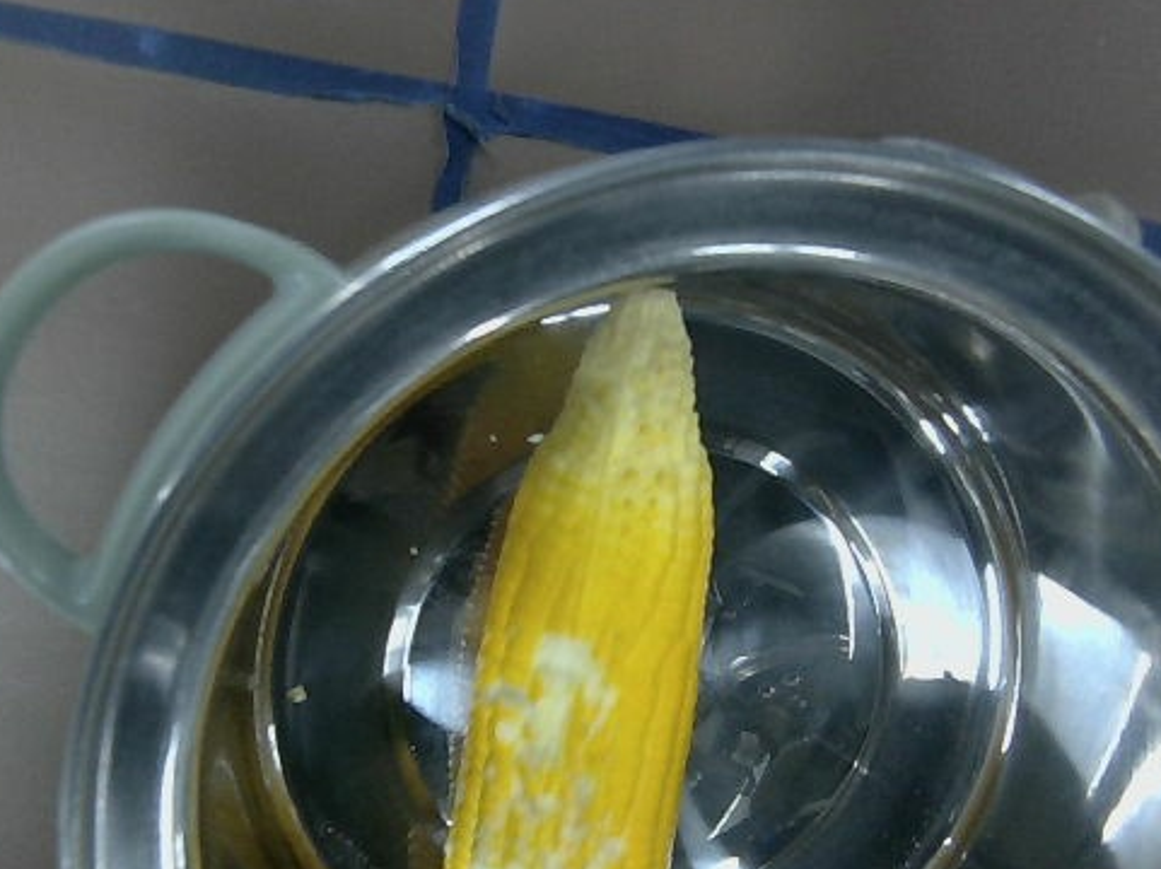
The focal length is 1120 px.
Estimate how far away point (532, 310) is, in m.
0.178
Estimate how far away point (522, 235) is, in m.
0.171
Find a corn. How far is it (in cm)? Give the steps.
Location: (594, 623)
Endpoints: (476, 678), (693, 711)
Apparent span = sqrt((693 - 476)^2 + (711 - 678)^2) = 219 px
True span: about 4.8 cm
Depth = focal length * true span / apparent span = 1120 * 4.8 / 219 = 24.5 cm
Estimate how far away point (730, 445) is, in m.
0.279
